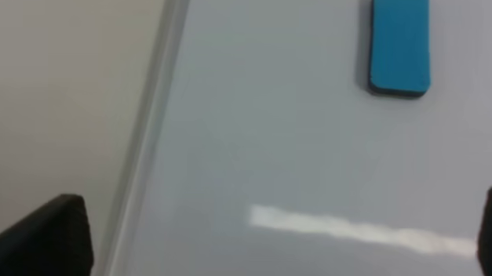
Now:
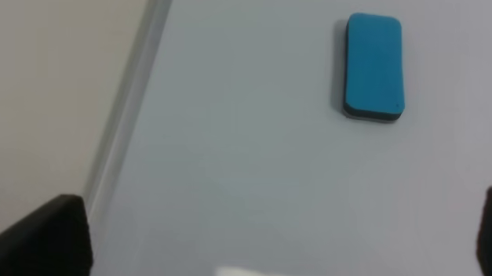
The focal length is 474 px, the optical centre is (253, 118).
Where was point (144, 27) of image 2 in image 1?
[169, 7]
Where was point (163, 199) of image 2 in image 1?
[197, 183]
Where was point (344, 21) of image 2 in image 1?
out of view
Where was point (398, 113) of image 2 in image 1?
[423, 90]
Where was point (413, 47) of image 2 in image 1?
[441, 16]
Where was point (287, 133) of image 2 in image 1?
[313, 114]
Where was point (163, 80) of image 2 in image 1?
[190, 63]
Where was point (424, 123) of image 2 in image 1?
[449, 98]
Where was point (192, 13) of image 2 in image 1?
out of view
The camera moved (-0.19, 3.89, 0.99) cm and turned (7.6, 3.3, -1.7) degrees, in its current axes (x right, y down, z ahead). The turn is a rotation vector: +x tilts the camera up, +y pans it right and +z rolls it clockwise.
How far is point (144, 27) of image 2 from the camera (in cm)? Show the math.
Match in image 1: (169, 7)
Lens distortion: small
Corrected for the turn = (169, 7) rotated by (-7.6, -3.3, 1.7) degrees = (145, 68)
Parallax in y = 68 - 27 = 41 px
Pixels from centre = 68 - 118 = -50 px
Depth = (focal length * move down - pixels from centre * move ahead) / parallax = (474 * 3.89 - (-50) * 0.99) / 41 = (1843.86 - (-49.5)) / 41 = 1893.36 / 41 = 46.2 cm
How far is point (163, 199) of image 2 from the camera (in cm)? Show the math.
Match in image 1: (197, 183)
Lens distortion: small
Corrected for the turn = (197, 183) rotated by (-7.6, -3.3, 1.7) degrees = (164, 247)
Parallax in y = 247 - 199 = 48 px
Pixels from centre = 247 - 118 = 129 px
Depth = (focal length * move down - pixels from centre * move ahead) / parallax = (474 * 3.89 - 129 * 0.99) / 48 = (1843.86 - 127.71) / 48 = 1716.15 / 48 = 35.8 cm
